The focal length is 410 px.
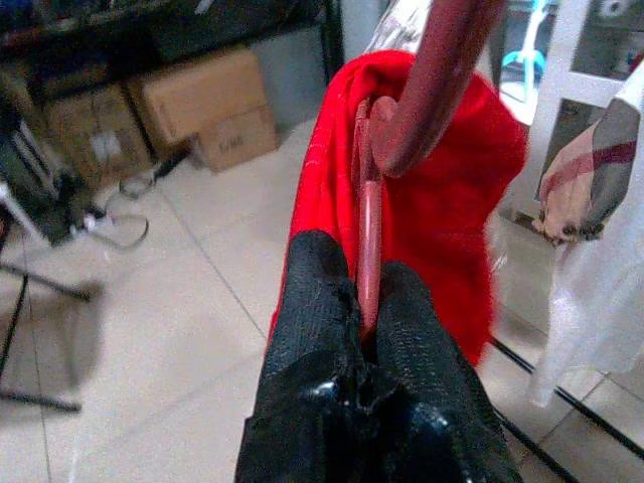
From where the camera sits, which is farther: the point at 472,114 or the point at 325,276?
the point at 472,114

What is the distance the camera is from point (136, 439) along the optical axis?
2.866 feet

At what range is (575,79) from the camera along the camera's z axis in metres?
0.845

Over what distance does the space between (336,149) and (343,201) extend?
2.1 centimetres

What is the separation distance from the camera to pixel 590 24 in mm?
812

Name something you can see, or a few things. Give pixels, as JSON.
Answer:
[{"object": "red plastic hanger", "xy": [374, 190]}]

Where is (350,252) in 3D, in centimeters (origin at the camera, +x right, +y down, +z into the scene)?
(0.7, 0.3, 9.5)

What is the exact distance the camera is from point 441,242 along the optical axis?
5.71 inches

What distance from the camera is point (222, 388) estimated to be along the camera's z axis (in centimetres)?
92.4

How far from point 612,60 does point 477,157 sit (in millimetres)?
992

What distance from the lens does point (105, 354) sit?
1.050m

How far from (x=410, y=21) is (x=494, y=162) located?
438 mm

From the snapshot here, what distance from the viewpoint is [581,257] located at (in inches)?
16.35

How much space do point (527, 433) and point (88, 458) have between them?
36.10 inches

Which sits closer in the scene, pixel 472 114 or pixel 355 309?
pixel 355 309

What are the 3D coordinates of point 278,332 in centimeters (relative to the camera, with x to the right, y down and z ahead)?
(-0.7, 1.5, 6.4)

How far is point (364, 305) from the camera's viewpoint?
71mm
